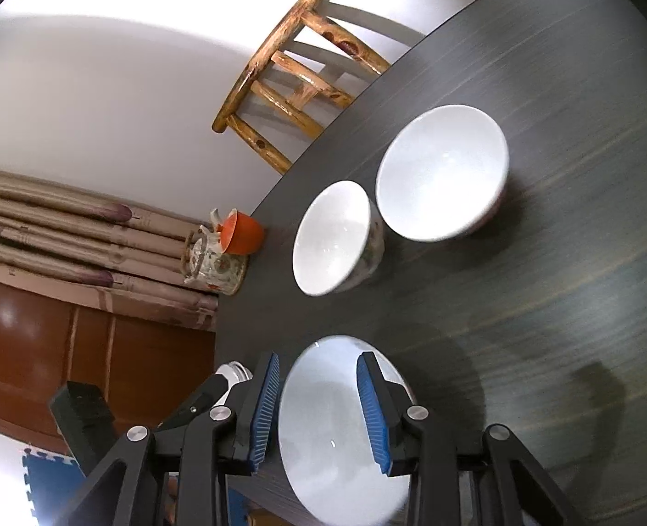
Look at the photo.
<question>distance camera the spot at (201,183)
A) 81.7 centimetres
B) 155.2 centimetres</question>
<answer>A</answer>
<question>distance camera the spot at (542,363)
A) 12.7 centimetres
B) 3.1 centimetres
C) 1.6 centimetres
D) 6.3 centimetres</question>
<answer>A</answer>
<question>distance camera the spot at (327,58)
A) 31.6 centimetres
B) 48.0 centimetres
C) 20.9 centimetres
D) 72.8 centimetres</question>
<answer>B</answer>
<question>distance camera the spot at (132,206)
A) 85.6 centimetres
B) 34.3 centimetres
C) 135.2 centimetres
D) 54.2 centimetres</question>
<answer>A</answer>
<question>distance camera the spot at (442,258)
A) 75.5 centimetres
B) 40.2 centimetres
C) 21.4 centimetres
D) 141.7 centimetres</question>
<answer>C</answer>
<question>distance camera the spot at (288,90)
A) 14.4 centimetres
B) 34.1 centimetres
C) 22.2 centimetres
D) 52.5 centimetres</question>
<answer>D</answer>
